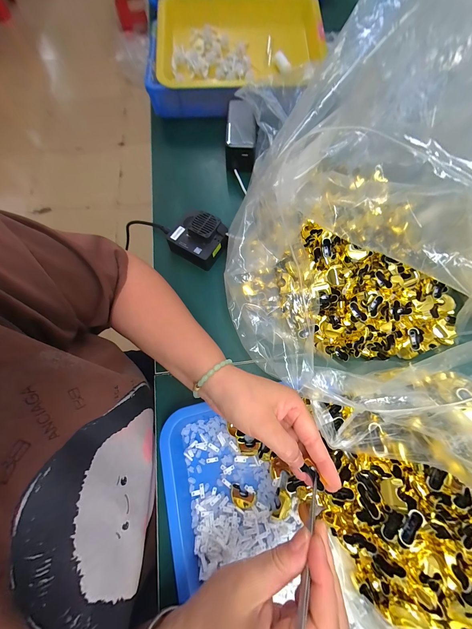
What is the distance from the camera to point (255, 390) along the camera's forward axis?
8.87 inches

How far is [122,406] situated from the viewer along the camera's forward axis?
0.219m

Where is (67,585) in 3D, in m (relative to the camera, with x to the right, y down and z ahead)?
(-0.118, 0.190, 0.164)

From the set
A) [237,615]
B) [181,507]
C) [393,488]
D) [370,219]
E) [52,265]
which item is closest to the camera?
[237,615]

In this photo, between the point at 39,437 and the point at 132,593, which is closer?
the point at 39,437

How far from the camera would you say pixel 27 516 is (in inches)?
6.34

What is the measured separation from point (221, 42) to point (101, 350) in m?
0.633

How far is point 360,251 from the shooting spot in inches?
12.48

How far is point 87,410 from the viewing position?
0.641 feet

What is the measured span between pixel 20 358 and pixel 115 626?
0.218 m

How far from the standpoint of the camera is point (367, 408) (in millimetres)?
247

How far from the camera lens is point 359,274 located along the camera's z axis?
1.058 feet

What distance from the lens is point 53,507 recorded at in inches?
6.75

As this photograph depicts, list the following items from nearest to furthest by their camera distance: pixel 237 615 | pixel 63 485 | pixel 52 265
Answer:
pixel 237 615
pixel 63 485
pixel 52 265

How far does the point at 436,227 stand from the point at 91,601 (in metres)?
0.553

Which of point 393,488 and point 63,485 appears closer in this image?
point 63,485

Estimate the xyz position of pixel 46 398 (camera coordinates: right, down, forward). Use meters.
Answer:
(-0.141, 0.063, 0.174)

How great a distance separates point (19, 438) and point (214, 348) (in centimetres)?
17.0

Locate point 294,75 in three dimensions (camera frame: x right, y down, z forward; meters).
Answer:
(0.094, -0.384, 0.377)

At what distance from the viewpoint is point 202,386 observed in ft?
0.794

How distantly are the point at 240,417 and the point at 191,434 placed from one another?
4.36 inches

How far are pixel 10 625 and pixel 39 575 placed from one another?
0.022 m

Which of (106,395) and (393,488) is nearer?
(106,395)
